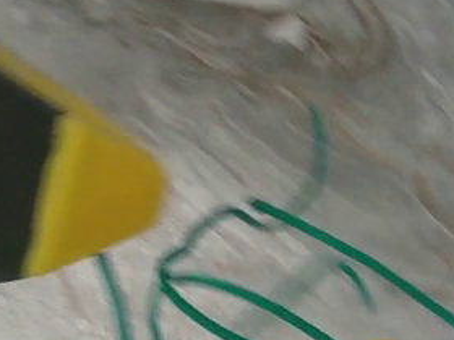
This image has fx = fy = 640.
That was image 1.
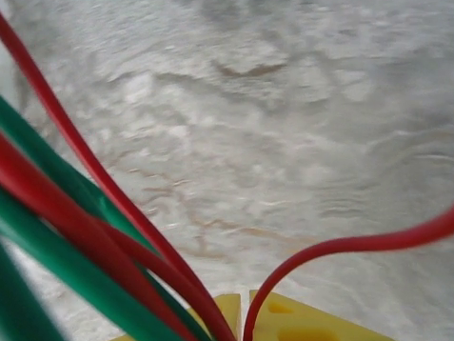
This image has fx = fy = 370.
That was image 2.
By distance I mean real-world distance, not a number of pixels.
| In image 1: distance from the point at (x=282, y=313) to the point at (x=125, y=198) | 5 inches |
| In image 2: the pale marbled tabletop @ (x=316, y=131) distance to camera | 6 inches |
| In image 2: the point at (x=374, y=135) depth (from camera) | 5 inches |
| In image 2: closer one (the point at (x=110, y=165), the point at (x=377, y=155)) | The point at (x=377, y=155) |
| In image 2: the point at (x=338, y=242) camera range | 6 inches |
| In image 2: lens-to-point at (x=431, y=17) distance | 5 inches |
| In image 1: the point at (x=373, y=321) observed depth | 10 inches |
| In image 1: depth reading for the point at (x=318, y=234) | 11 inches |
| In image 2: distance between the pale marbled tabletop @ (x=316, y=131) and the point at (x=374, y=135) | 1 inch |
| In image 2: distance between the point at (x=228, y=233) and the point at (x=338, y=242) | 2 inches |
